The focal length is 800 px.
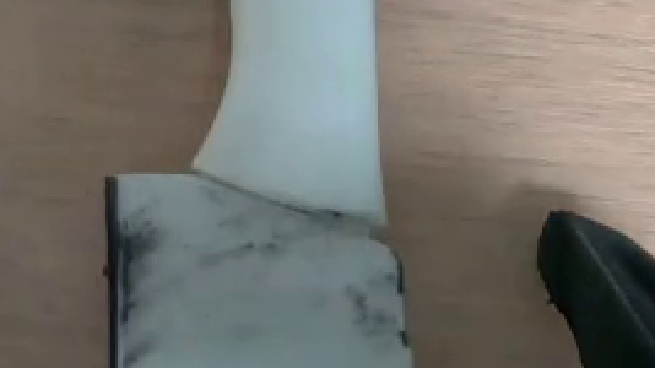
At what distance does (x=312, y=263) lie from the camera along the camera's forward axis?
12.8cm

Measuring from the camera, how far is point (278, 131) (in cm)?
13.8

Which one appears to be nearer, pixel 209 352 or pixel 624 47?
pixel 209 352

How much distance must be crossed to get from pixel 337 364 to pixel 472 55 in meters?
0.076

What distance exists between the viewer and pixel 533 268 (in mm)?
163

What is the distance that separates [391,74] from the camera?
16.8cm

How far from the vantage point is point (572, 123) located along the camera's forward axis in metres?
0.173

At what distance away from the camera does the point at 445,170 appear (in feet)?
0.541

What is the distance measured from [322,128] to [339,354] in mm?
38

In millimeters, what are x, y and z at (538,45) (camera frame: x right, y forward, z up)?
(41, 175, 27)

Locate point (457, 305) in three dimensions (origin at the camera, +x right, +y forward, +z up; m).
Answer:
(0.024, 0.159, -0.023)

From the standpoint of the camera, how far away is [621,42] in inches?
7.03

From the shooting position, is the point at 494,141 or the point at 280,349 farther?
the point at 494,141

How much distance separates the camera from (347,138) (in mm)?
141

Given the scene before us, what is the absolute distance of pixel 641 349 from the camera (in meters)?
0.109

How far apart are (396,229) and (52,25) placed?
3.10 inches

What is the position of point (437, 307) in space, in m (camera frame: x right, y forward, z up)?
(0.020, 0.158, -0.024)

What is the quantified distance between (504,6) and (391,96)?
0.101 ft

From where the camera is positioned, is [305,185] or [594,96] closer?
[305,185]

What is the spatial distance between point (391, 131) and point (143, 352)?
0.070 m

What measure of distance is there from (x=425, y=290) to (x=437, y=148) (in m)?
0.028
